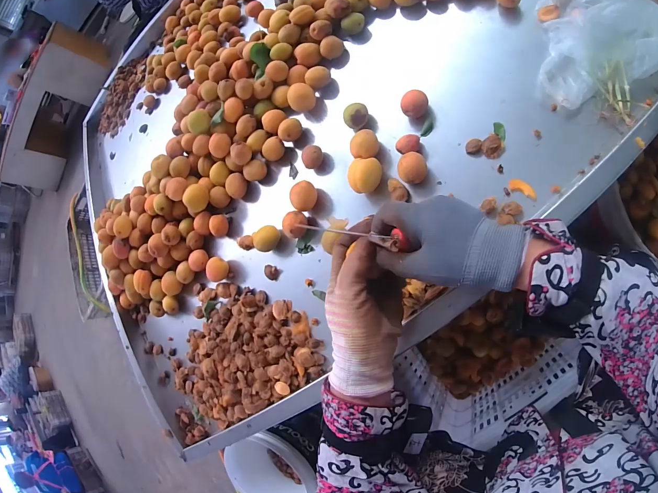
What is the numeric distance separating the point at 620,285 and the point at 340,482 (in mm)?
325

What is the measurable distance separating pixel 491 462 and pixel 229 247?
20.92 inches

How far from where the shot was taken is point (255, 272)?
1.631 ft

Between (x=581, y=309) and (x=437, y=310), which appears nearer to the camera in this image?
(x=581, y=309)

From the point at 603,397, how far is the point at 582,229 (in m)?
0.290

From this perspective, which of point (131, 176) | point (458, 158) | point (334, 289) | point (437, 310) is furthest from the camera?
point (131, 176)

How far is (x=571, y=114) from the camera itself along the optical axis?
0.303m

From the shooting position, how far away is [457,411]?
2.066 ft

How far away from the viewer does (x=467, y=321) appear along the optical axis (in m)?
0.660

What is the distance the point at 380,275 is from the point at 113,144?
0.896 meters

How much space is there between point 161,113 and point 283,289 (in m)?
0.552

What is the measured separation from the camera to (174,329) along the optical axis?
1.892 feet

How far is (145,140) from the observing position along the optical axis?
26.87 inches

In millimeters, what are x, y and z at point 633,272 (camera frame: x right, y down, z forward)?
(251, 26, 179)

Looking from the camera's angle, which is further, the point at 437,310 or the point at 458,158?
the point at 458,158

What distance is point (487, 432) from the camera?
0.468m

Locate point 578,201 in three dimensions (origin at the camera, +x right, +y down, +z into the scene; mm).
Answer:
(257, -45, 260)

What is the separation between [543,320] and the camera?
24.1cm

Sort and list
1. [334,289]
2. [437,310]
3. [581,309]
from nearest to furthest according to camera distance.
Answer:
1. [581,309]
2. [334,289]
3. [437,310]

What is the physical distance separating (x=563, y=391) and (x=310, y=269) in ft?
1.508

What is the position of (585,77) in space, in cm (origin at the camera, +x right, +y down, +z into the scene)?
(33.7, -22.9, 28.5)

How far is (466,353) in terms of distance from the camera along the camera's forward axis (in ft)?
2.129
